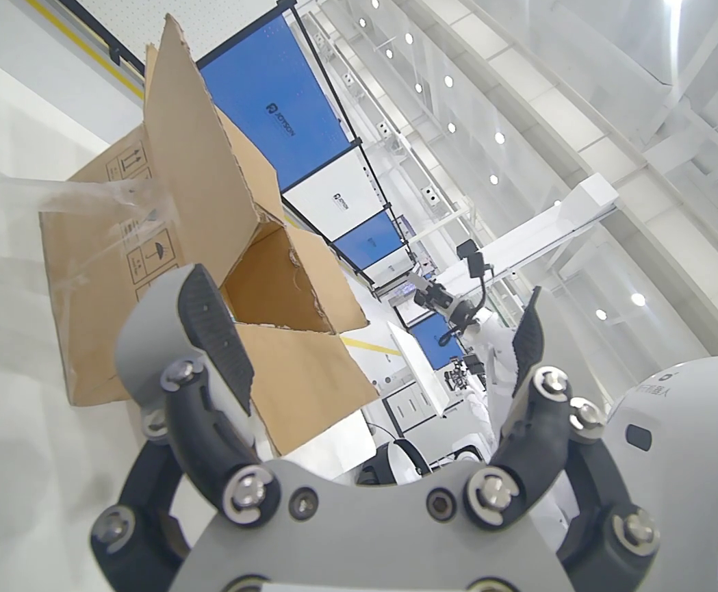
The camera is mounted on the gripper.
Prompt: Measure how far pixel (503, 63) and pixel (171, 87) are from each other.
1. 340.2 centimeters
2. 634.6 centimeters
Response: 2. 634.6 centimeters

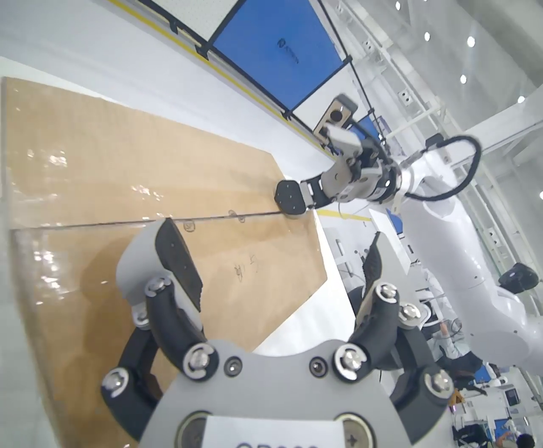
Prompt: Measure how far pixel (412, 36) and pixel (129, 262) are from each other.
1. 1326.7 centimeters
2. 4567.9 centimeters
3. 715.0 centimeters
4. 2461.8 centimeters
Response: 3. 715.0 centimeters

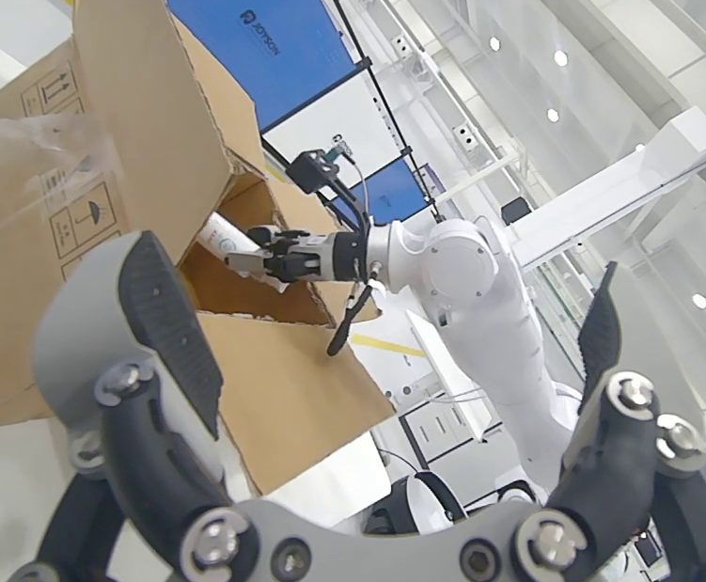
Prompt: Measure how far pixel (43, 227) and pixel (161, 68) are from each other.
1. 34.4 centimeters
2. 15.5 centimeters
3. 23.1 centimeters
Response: 2. 15.5 centimeters

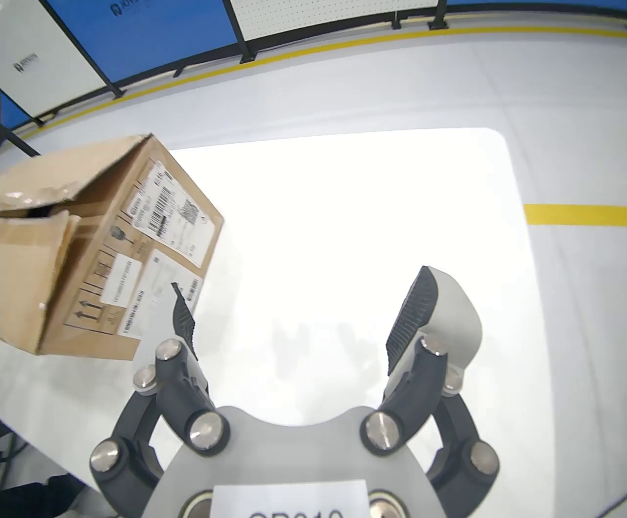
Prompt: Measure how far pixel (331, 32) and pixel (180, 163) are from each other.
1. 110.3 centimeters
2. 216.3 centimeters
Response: 2. 216.3 centimeters

